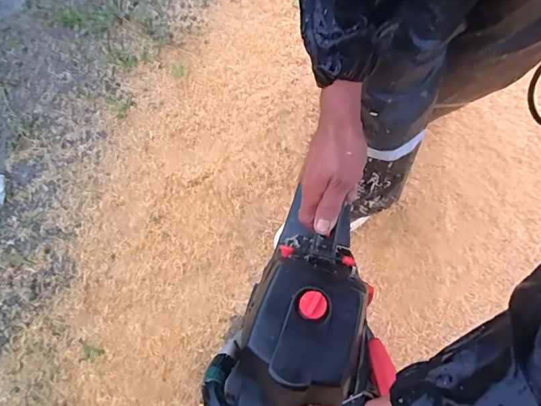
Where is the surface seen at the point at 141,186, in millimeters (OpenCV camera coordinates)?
(-368, -48, 1103)

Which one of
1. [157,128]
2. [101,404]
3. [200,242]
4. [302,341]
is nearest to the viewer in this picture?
[302,341]

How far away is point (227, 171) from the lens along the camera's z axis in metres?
1.088

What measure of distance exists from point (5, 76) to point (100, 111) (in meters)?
0.473

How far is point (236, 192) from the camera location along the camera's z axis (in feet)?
3.451

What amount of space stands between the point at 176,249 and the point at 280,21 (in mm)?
973

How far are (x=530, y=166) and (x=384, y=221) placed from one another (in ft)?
1.487

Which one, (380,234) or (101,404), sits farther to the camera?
(380,234)

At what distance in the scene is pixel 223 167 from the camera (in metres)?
1.096

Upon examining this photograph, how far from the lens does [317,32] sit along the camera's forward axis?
1.401 feet

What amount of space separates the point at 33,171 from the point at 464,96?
3.792ft

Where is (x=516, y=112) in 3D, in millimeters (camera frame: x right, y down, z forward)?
(710, -263, 1225)

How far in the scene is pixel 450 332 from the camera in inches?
34.69

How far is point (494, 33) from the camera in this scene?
0.587 metres

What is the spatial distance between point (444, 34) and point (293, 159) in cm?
57.4

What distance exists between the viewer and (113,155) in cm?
117.7

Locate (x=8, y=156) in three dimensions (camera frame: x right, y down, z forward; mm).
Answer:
(-826, -147, 1187)

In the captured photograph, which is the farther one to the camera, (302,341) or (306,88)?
(306,88)

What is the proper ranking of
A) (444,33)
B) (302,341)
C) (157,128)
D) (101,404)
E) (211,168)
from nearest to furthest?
1. (302,341)
2. (444,33)
3. (101,404)
4. (211,168)
5. (157,128)

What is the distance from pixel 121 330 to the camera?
0.915 meters

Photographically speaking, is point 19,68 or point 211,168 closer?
point 211,168

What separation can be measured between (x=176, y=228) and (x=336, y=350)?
0.724 m

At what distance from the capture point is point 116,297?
95.7 cm
